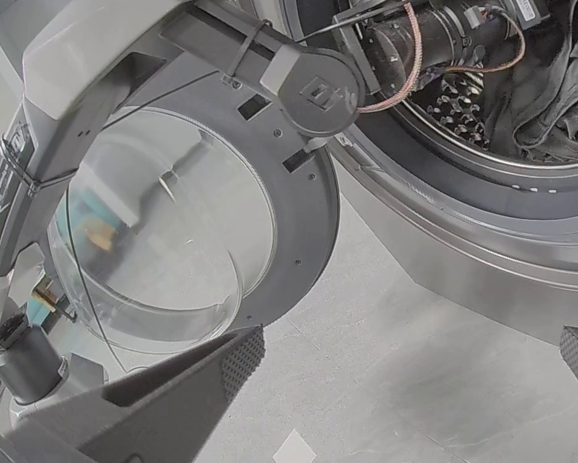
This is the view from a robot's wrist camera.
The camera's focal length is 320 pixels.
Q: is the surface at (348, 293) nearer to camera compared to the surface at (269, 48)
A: no
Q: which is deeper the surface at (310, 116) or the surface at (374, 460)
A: The surface at (374, 460) is the farther one.
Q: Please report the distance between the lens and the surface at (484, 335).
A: Close to 489 mm.
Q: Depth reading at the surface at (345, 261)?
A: Roughly 888 mm from the viewpoint.
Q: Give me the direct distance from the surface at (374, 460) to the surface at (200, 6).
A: Looks like 651 mm.
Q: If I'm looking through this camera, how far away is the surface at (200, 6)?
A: Roughly 173 mm.
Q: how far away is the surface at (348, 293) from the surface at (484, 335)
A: Around 364 mm, point to point.
